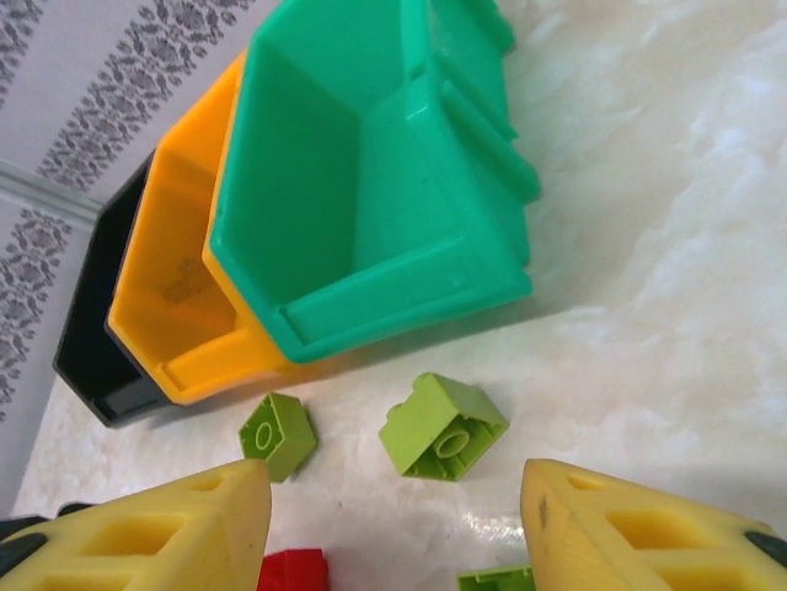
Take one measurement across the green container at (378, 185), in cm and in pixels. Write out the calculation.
Actual size ≈ 13.7 cm
Opposite edges: (223, 180), (536, 180)
Apparent size = 536 - 223 = 313 px
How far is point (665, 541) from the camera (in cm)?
7.1
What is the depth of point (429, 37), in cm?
15.2
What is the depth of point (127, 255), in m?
0.302
